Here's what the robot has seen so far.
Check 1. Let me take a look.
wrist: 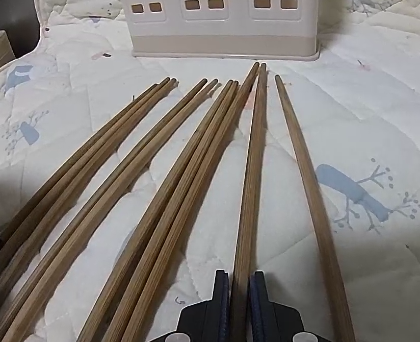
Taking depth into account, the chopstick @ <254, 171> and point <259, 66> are 12 cm apart.
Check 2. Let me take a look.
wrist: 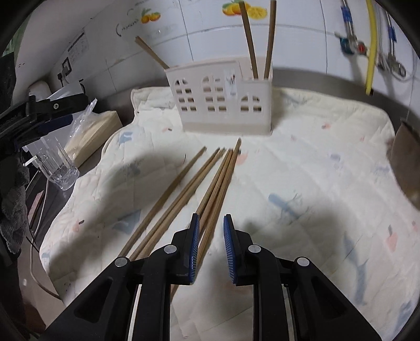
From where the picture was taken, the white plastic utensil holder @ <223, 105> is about 26 cm away.
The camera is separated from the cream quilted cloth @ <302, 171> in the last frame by 21 cm.
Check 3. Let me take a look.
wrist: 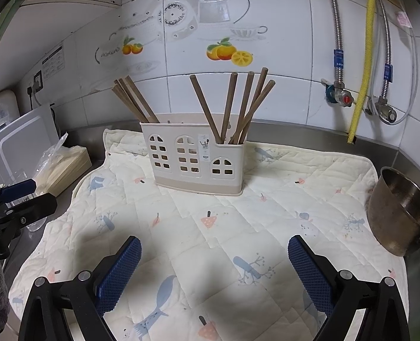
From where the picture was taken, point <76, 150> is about 47 cm away.
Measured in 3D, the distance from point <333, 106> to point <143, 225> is 47 cm.
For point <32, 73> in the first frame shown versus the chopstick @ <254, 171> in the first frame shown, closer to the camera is the chopstick @ <254, 171> in the first frame shown.
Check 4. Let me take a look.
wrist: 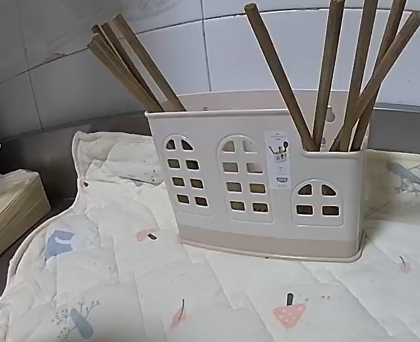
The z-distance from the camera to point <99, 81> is 53 cm.
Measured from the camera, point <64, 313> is 33 cm away.
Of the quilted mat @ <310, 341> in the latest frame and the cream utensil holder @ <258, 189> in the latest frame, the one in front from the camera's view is the quilted mat.
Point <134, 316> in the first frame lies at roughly 11 cm from the camera.
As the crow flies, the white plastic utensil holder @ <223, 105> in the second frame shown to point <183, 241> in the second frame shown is 24 cm.
